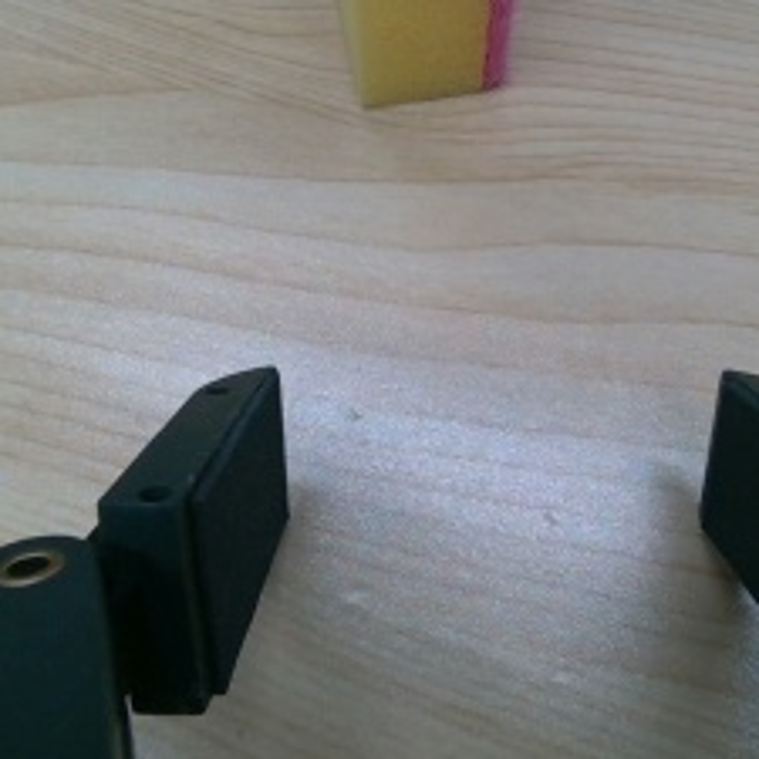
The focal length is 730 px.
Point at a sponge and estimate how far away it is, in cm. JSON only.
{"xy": [426, 35], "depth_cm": 13.6}
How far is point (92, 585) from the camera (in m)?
0.062
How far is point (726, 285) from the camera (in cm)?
12.8
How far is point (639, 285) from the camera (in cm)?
12.8
